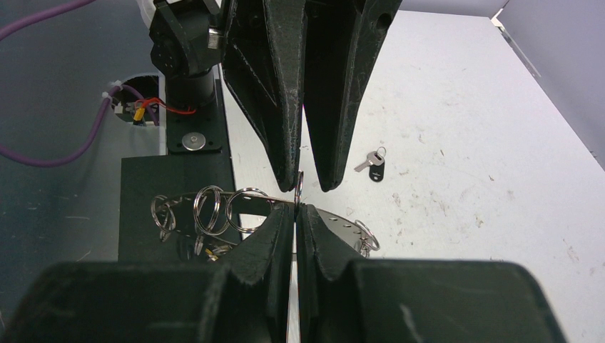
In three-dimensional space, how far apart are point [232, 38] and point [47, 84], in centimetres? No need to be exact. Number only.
41
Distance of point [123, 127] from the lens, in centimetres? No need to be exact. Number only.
41
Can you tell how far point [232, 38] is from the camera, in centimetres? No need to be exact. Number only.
15
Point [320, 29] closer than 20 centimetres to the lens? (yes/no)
yes
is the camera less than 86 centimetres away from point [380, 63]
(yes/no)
yes
